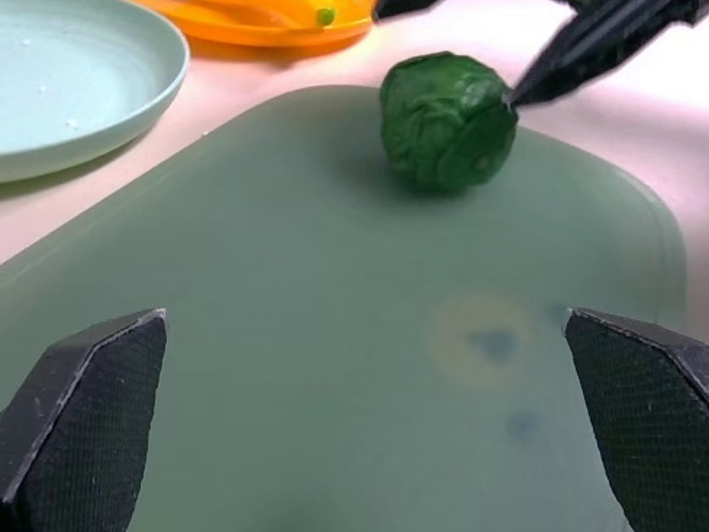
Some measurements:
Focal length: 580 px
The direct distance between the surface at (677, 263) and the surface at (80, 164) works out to 25.6 centimeters.
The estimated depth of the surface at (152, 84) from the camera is 29.1 centimeters.
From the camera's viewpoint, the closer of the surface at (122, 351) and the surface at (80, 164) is the surface at (122, 351).
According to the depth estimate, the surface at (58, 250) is 19.8 centimeters from the camera.
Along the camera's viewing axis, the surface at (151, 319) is 9.4 centimeters out.
